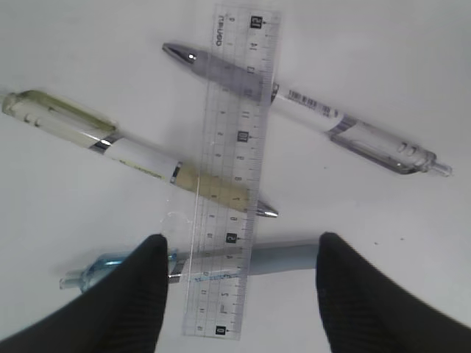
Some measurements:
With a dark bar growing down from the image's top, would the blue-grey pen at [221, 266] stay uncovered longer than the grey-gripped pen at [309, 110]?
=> Yes.
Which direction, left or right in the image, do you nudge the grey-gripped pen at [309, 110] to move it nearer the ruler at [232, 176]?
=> Left.
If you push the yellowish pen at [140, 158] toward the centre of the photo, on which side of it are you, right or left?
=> Left.
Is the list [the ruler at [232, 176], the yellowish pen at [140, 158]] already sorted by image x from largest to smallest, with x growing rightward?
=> Yes.
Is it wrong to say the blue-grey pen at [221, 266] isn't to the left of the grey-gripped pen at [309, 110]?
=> Yes.
